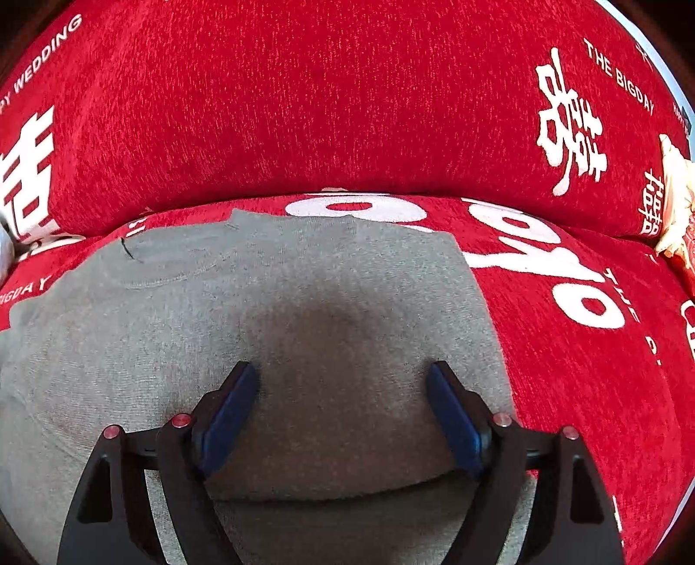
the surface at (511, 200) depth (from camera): 10.6 in
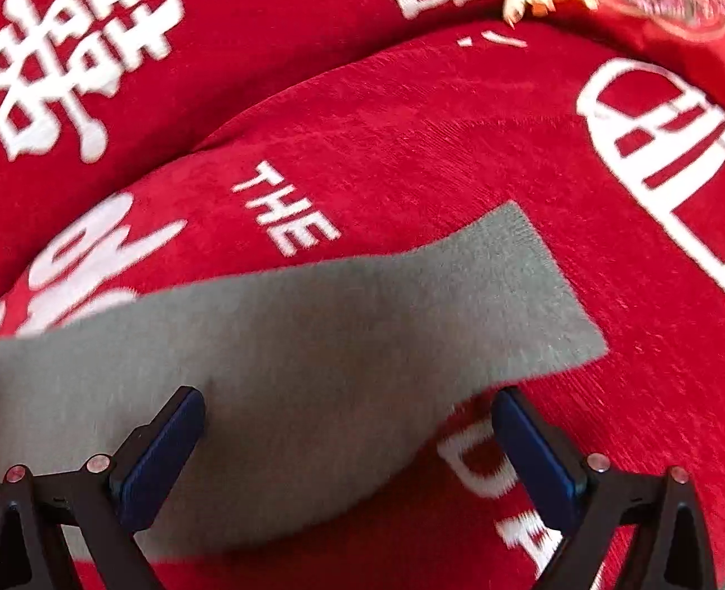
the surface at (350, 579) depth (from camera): 3.4 in
